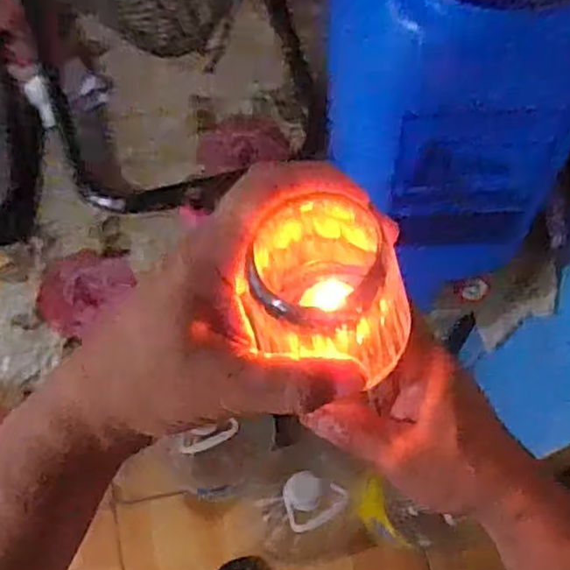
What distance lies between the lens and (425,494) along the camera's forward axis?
321 mm

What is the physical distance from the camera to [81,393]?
275 mm

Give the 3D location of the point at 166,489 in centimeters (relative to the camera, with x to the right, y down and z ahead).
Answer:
(-25.1, 44.1, 138.1)

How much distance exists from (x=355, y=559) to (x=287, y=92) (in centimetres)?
90.7

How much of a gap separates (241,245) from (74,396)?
9.1 cm

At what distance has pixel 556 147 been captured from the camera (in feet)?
1.76

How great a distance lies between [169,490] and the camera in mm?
1380

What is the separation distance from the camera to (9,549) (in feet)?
0.87

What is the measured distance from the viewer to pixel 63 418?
275 millimetres

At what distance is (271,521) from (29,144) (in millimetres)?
793

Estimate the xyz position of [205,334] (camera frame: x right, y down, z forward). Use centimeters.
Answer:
(-3.1, 2.2, 26.7)

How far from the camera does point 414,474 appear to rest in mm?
320

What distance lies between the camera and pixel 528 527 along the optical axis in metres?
0.32

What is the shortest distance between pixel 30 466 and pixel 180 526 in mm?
1178

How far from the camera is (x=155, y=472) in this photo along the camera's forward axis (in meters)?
1.39

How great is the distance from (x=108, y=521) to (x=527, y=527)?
3.948 ft

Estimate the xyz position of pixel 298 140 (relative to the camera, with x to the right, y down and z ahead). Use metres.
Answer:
(0.017, -0.161, 0.894)
